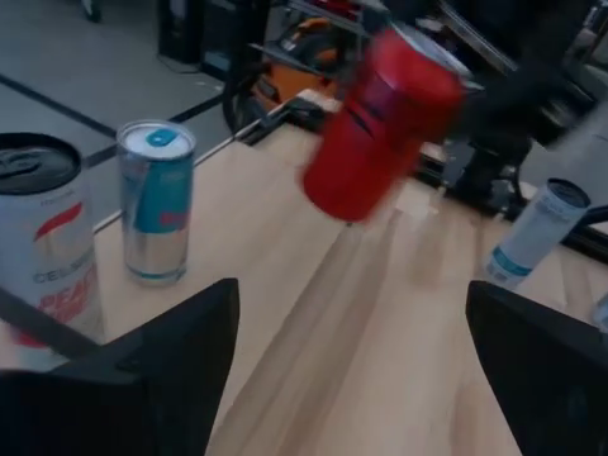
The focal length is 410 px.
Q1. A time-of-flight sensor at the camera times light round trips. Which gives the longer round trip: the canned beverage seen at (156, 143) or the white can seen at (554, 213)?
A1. the white can

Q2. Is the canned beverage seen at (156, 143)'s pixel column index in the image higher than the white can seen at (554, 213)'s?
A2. no

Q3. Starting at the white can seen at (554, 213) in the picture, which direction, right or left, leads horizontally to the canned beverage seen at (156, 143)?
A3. left

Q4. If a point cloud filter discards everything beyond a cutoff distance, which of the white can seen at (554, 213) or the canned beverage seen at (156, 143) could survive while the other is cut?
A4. the canned beverage

